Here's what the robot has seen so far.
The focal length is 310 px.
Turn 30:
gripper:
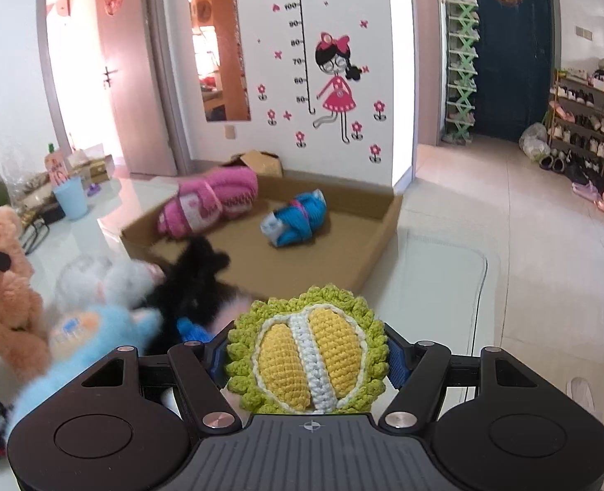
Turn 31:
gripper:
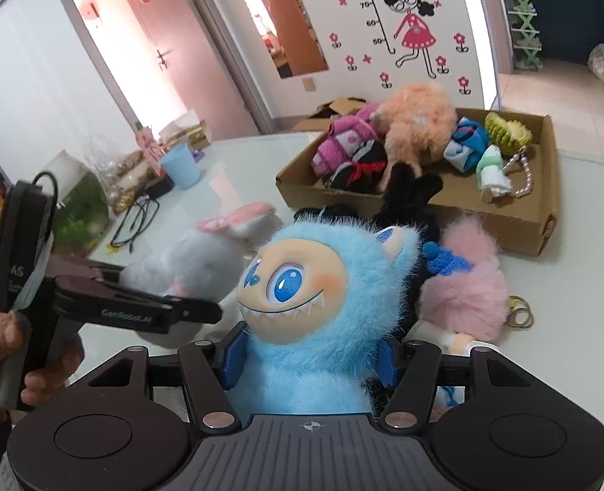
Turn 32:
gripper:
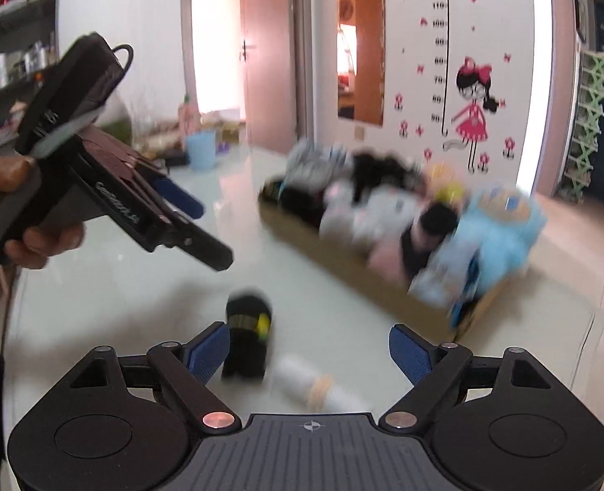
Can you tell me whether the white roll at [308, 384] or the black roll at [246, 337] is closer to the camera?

white roll

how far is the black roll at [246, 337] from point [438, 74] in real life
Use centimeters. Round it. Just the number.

145

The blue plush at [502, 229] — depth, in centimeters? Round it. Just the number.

26

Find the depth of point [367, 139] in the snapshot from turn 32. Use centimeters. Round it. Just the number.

174

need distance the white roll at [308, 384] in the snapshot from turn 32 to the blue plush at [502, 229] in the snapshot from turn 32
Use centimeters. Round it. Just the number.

23

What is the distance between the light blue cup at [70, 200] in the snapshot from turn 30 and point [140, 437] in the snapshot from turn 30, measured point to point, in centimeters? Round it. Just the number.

71

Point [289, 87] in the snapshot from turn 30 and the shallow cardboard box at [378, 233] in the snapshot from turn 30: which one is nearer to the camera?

shallow cardboard box at [378, 233] in the snapshot from turn 30

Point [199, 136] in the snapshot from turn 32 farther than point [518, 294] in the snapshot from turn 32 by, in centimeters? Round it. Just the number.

38

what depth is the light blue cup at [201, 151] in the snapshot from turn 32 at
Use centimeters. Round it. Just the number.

67

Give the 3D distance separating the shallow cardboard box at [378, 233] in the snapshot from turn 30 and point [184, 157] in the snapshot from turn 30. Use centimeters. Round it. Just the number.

205

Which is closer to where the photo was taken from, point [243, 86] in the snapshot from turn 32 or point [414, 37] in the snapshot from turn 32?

point [414, 37] in the snapshot from turn 32

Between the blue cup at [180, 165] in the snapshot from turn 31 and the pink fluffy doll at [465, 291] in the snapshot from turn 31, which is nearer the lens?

pink fluffy doll

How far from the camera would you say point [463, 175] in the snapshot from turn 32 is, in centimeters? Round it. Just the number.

129

